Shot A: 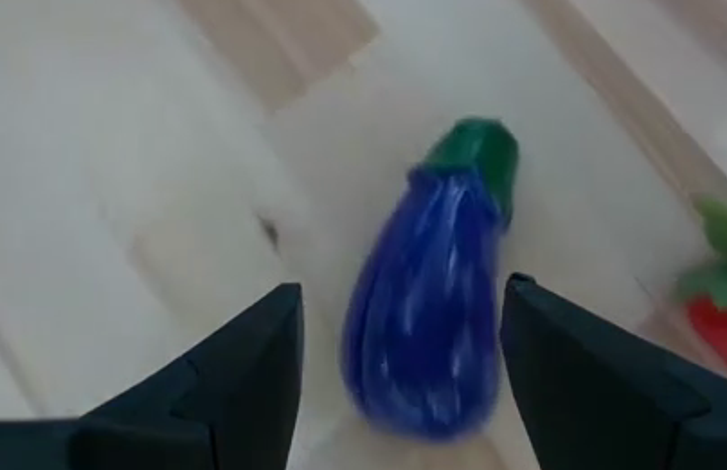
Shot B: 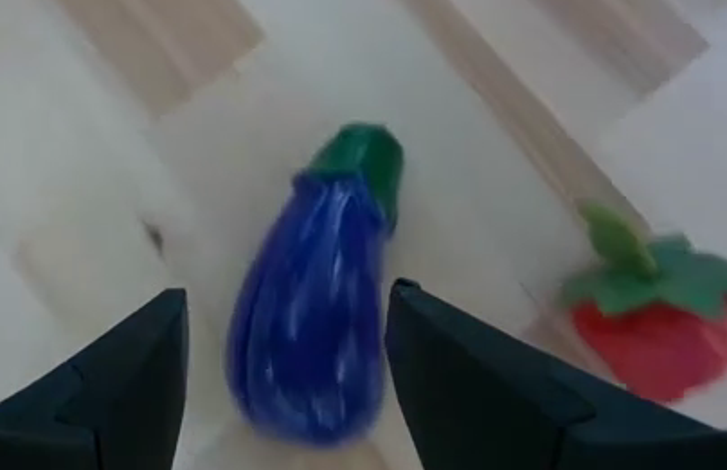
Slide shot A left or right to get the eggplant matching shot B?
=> Left
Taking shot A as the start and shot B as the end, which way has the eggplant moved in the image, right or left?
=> Left
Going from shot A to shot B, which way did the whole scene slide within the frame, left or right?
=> Left
